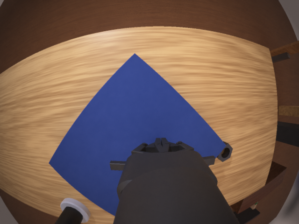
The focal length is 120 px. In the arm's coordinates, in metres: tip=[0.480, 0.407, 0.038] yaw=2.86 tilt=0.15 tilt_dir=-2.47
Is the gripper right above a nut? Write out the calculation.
Nut: at (225, 152)
Going straight down, the gripper lands at: (160, 143)
Error right in the image ~ 0.164 m
Error up in the image ~ -0.061 m
Image right, in the arm's axes = (cos(yaw), sin(yaw)) = (cos(2.86), sin(2.86)) = (-0.961, 0.278)
Image up, in the arm's axes = (-sin(yaw), cos(yaw)) = (-0.278, -0.961)
Move = error right * image right + error up * image up = 0.164 * (-0.961, 0.278) + (-0.061) * (-0.278, -0.961) = (-0.141, 0.104) m
New position = tip + move = (0.480, 0.407) + (-0.141, 0.104) = (0.339, 0.511) m
Length of the move = sqrt((-0.141)**2 + 0.104**2) = 0.175 m
Lined up (within 0.02 m)? 0.175 >= 0.02, so no
